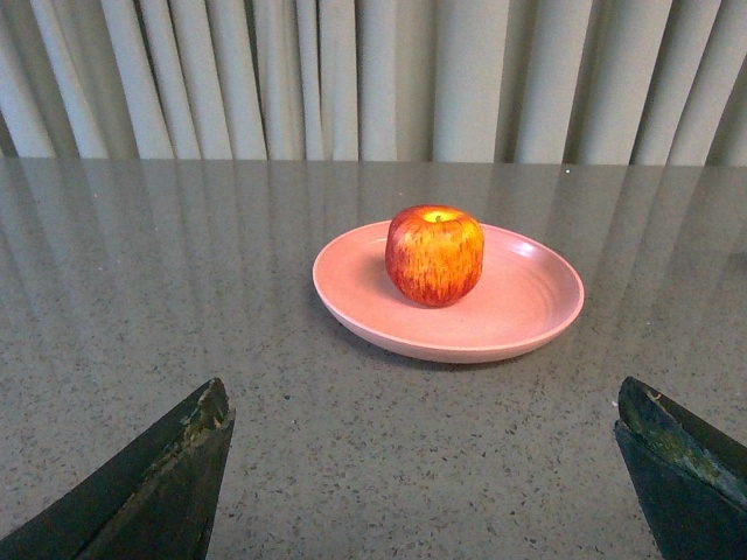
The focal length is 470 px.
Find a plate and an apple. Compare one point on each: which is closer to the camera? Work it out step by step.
Plate: at (525, 300), depth ≈ 34.7 cm
Apple: at (434, 242), depth ≈ 30.5 cm
Compare the depths: 30.5 < 34.7
Closer to the camera: apple
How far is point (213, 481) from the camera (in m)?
0.09
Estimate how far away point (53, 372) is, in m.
0.28
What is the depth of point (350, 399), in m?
0.26
